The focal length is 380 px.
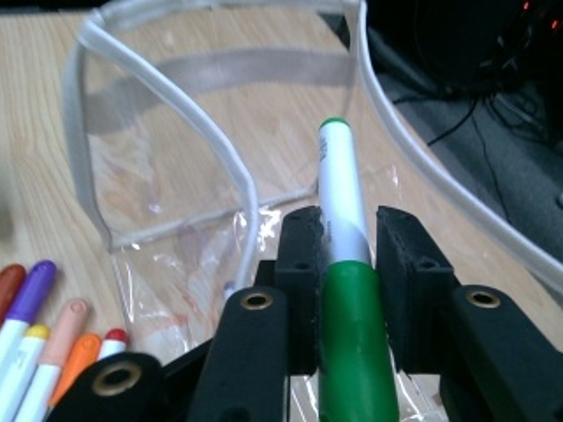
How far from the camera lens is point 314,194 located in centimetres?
39.5

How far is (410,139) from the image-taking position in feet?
0.53

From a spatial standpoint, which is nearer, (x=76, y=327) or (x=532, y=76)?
(x=76, y=327)

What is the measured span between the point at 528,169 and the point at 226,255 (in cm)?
161.9

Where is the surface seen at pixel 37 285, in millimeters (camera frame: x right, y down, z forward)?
(-172, 53, 287)

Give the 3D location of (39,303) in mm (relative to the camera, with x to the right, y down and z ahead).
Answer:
(-170, 66, 286)

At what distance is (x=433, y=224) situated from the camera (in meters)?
0.40

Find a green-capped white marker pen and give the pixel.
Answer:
[342, 264]

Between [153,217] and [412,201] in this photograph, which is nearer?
[153,217]

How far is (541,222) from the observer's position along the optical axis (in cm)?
135.8

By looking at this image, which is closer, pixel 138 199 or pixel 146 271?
pixel 146 271

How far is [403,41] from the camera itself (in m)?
1.62

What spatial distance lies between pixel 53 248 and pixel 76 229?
0.02 meters

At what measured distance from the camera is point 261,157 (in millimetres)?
413

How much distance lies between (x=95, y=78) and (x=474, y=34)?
5.380 ft

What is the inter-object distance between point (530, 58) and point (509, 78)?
0.13m

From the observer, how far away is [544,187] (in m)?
1.47

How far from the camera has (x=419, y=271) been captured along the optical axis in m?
0.07
